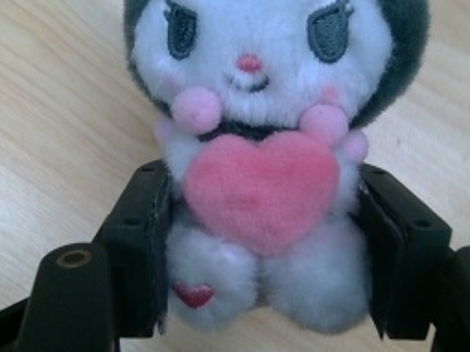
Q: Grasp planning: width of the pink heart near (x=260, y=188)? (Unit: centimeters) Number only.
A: 2.4
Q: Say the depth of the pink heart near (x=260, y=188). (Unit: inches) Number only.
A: 2.6
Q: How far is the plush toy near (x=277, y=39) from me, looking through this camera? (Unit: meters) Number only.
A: 0.066
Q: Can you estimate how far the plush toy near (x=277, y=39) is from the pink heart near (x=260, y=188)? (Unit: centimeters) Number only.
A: 2.5
